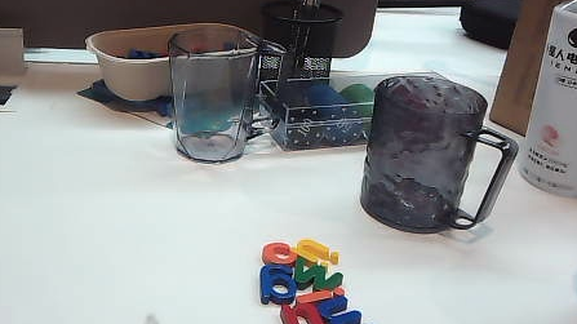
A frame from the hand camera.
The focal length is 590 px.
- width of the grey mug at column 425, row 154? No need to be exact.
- Roughly 100 millimeters
